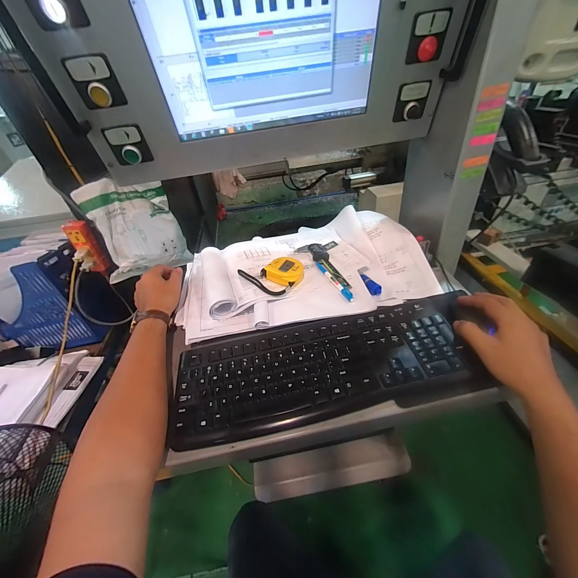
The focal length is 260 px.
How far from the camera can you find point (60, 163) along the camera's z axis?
70.1 centimetres

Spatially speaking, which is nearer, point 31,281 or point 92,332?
point 31,281

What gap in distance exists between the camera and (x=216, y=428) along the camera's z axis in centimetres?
34.3

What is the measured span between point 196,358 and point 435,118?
24.97 inches

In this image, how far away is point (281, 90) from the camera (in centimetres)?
43.0

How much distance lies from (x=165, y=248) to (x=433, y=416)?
3.969 ft

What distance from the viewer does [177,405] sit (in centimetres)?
36.6

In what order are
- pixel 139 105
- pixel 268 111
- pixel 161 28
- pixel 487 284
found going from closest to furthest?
pixel 161 28 < pixel 139 105 < pixel 268 111 < pixel 487 284

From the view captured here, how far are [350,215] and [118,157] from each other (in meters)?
0.50

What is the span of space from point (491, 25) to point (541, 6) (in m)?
1.29

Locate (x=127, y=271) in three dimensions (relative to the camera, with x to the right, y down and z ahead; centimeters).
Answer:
(-43.9, -4.9, 69.5)

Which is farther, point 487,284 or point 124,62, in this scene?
point 487,284

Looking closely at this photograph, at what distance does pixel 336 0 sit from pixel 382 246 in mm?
408

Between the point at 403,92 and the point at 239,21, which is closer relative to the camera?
the point at 239,21

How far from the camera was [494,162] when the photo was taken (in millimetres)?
516

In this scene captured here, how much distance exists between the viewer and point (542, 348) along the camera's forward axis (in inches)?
12.81

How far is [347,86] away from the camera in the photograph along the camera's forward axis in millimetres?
441

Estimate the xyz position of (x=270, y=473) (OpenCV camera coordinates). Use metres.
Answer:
(-0.079, 0.787, 1.090)

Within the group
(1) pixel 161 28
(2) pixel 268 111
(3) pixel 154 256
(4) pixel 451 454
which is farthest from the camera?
(4) pixel 451 454

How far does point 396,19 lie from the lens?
15.08 inches

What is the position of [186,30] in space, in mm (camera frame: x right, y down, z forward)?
(-142, -358, 354)

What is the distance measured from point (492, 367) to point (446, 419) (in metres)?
0.90

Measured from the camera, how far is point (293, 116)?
46.1 centimetres
